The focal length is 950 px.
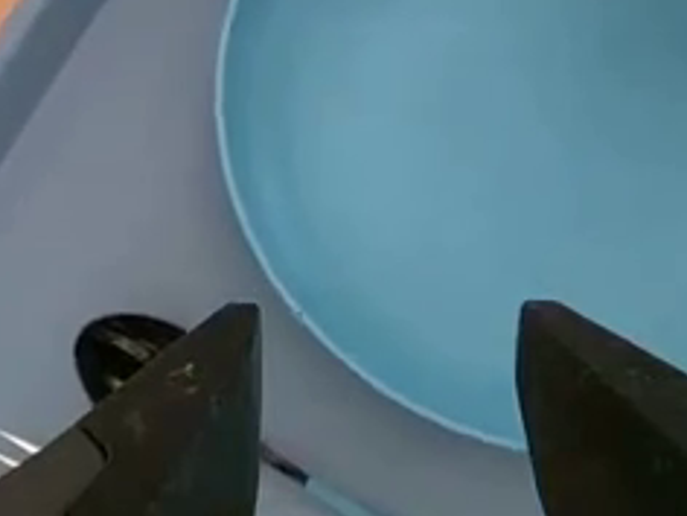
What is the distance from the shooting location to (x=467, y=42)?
37.1 centimetres

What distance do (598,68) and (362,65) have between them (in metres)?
0.096

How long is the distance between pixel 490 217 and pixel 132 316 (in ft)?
0.451

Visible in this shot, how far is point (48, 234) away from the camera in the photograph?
335 mm

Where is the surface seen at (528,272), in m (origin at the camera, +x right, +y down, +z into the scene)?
(0.068, 0.005, 0.355)

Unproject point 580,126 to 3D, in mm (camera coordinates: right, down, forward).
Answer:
(93, -52, 371)

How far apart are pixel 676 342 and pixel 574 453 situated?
28.3 centimetres

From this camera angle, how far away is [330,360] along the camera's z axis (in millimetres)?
344

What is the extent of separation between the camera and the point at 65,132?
34.3 cm

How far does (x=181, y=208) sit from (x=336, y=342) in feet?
0.255

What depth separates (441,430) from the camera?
345 millimetres

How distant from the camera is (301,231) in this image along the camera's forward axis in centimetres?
34.4

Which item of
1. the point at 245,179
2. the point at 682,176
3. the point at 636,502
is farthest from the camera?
the point at 682,176

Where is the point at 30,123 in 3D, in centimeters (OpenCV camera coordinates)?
(-11.6, -5.0, 34.2)

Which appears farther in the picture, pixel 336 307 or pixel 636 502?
pixel 336 307

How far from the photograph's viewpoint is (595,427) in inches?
3.39

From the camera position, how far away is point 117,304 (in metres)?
0.335

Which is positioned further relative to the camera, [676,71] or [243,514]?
[676,71]

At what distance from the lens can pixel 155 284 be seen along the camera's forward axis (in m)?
0.338

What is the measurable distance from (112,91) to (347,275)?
0.112 m

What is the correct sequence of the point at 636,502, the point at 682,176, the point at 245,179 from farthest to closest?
1. the point at 682,176
2. the point at 245,179
3. the point at 636,502

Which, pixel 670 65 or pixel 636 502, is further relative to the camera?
pixel 670 65

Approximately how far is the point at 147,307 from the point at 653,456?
0.910 feet
